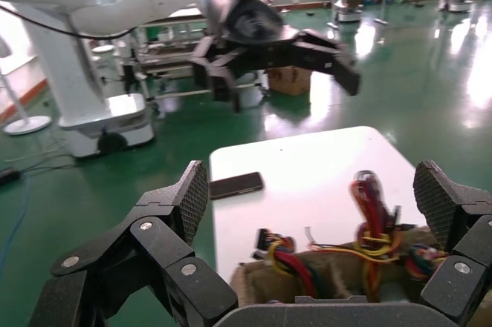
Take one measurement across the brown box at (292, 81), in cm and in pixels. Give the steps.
Real size ≈ 42.0 cm
Endpoints: (268, 81), (310, 81)
Size in the image = 310 - 268 = 42 px
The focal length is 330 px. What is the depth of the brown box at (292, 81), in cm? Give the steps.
Depth = focal length * real size / size in the image = 330 * 42.0 / 42 = 330.0 cm
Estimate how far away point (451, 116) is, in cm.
279.4
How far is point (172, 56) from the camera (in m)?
2.872
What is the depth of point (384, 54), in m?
4.272
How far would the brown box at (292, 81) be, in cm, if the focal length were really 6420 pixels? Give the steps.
Depth = focal length * real size / size in the image = 6420 * 42.0 / 42 = 6420.0 cm
